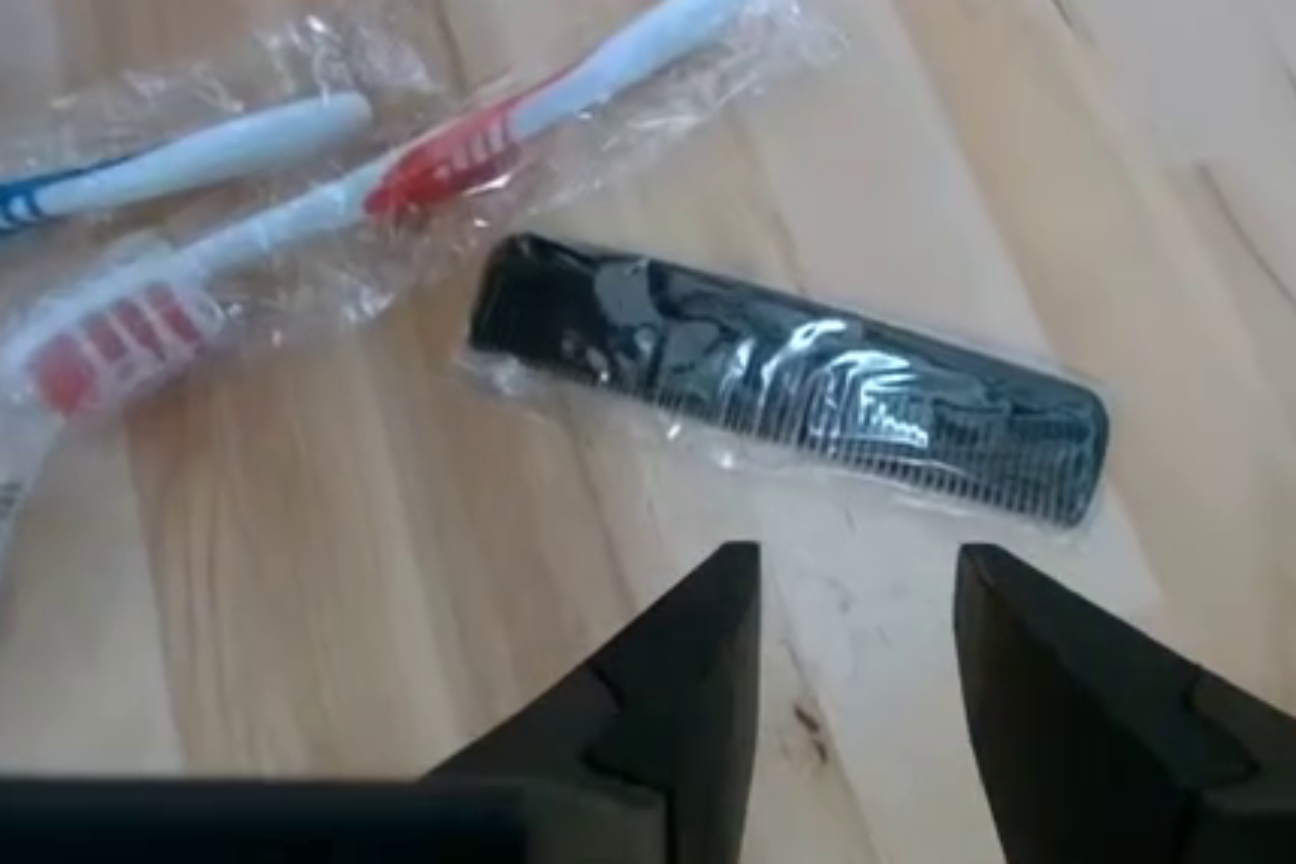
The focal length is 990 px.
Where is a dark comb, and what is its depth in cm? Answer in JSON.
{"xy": [756, 364], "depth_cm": 19.5}
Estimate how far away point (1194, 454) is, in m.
0.200
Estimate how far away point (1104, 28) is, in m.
0.232
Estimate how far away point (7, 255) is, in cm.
18.6
